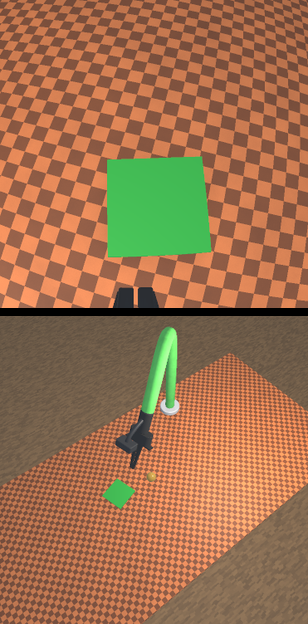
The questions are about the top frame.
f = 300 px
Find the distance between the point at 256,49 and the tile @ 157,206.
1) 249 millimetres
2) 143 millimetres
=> 1
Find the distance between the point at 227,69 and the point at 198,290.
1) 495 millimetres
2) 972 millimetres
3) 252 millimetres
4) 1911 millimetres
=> 3
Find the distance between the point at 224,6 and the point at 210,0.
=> 24 millimetres
